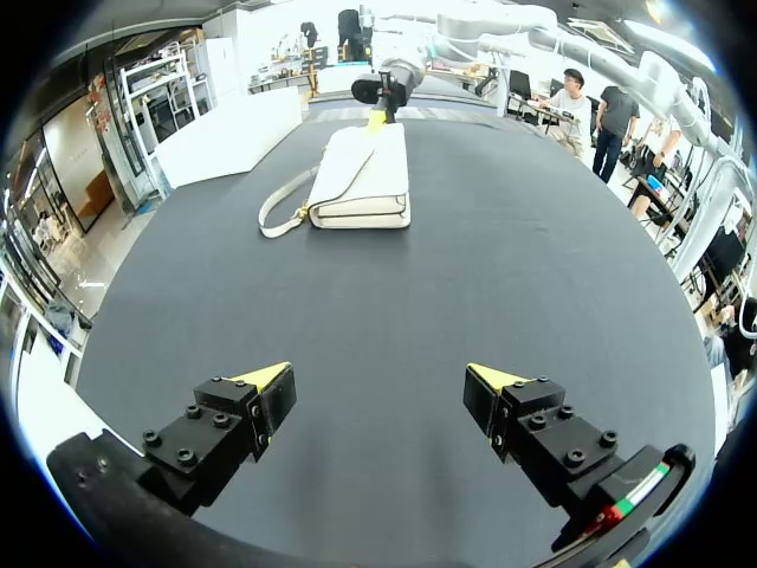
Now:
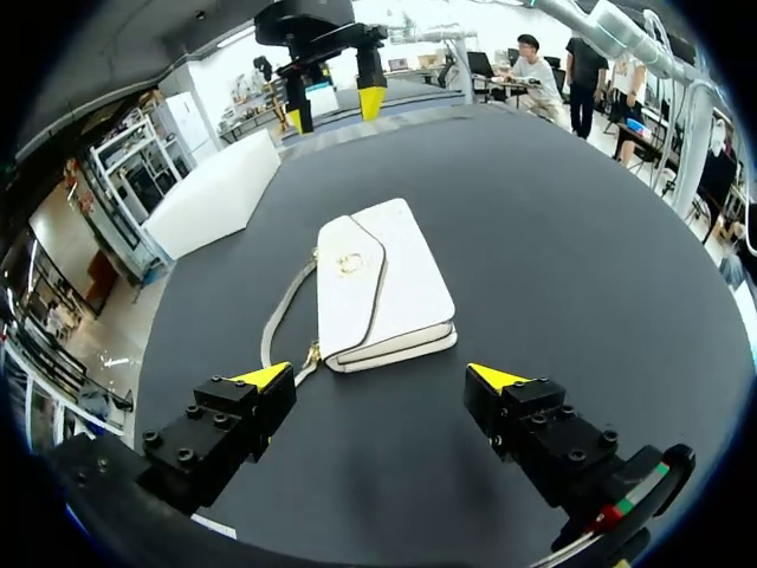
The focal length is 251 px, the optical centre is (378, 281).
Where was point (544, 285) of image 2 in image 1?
[530, 294]
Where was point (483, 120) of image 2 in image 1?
[508, 134]
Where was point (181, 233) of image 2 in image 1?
[186, 163]
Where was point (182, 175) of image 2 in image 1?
[202, 114]
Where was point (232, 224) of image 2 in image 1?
[238, 166]
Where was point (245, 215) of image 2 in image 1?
[253, 160]
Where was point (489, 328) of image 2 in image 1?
[466, 318]
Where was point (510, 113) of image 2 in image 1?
[537, 135]
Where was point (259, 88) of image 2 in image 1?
[299, 51]
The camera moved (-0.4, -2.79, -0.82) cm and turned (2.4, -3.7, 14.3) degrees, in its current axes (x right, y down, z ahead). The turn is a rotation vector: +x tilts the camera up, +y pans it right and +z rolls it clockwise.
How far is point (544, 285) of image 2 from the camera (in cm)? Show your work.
In image 1: (530, 294)
Lens distortion: too large to triangulate
Estimated depth ≈ 26.5 cm
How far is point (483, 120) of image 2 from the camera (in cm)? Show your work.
In image 1: (508, 134)
Lens distortion: too large to triangulate
Estimated depth ≈ 68.9 cm
